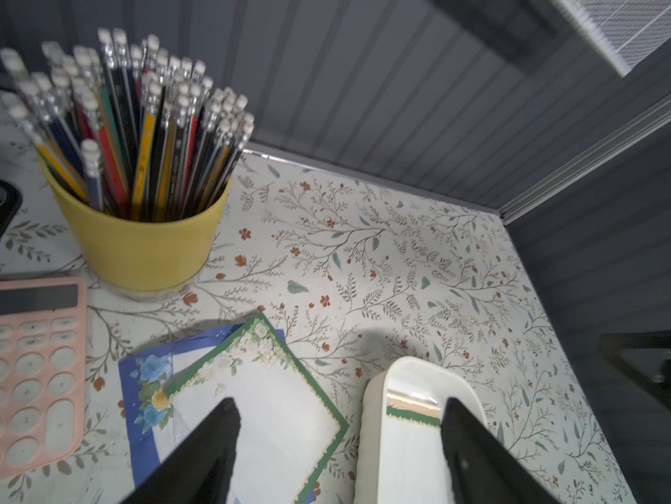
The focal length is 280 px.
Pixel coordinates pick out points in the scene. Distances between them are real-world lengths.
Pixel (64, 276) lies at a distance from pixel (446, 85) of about 55.7 centimeters.
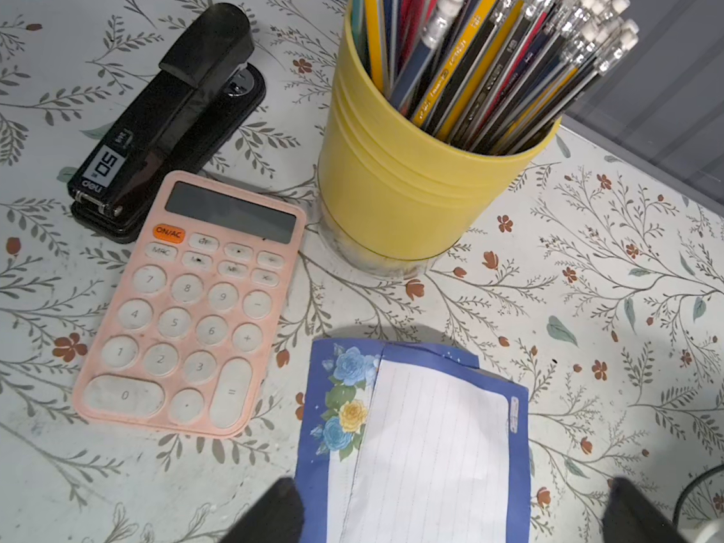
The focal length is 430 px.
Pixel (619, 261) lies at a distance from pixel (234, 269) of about 33.5 centimeters.
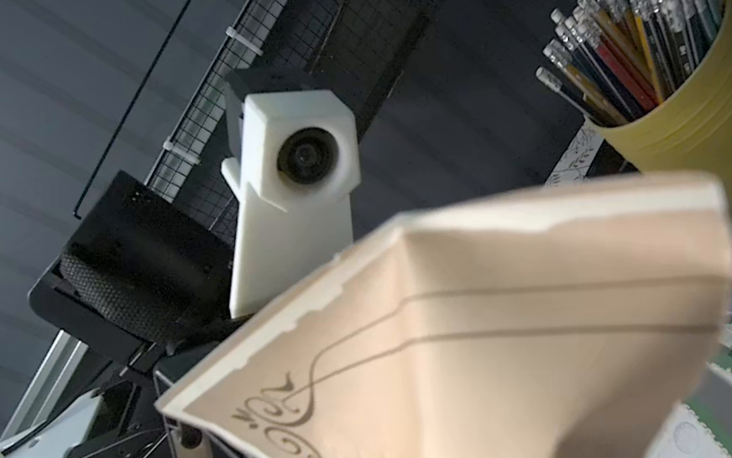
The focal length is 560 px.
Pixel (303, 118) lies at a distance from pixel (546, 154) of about 58.8 centimeters.
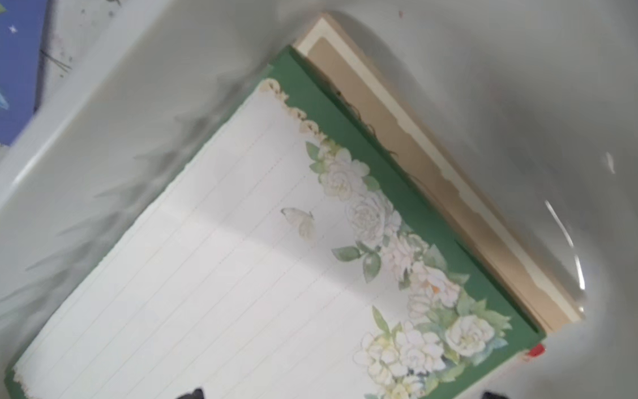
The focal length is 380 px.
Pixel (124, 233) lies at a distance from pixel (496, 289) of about 13.4 centimeters.
